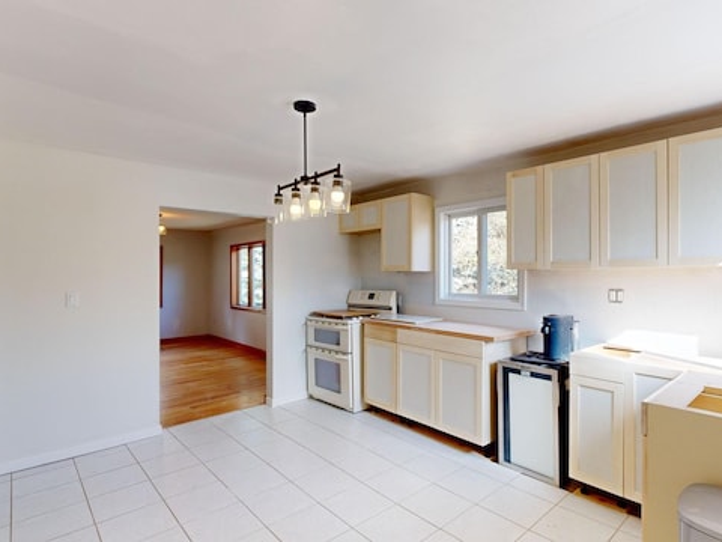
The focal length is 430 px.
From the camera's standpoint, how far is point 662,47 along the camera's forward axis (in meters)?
1.68

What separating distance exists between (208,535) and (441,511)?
127cm

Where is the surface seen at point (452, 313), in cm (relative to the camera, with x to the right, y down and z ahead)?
(89, 41, 410)

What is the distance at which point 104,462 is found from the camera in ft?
10.7

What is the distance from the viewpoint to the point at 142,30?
5.61 feet

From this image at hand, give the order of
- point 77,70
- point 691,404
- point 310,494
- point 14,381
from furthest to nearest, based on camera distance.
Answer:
1. point 14,381
2. point 310,494
3. point 77,70
4. point 691,404

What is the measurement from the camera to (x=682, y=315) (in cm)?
253

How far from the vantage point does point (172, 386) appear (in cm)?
537

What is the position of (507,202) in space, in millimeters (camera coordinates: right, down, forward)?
(1124, -521, 3196)

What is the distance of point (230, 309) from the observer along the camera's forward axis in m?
8.39

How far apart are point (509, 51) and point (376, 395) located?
3.15 metres

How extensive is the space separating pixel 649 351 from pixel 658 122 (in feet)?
4.68

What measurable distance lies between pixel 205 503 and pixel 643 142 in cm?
358

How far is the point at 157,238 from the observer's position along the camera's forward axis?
374 centimetres

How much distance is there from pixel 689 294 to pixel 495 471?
170cm

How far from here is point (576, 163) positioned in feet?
9.12

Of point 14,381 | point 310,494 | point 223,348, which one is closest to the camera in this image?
point 310,494

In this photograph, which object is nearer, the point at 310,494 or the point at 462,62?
the point at 462,62

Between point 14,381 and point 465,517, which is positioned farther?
point 14,381

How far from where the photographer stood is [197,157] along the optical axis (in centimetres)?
351

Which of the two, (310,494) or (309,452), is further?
(309,452)

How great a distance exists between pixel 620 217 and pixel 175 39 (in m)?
2.56

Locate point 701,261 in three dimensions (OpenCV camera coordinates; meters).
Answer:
(1.88, -0.05, 2.22)
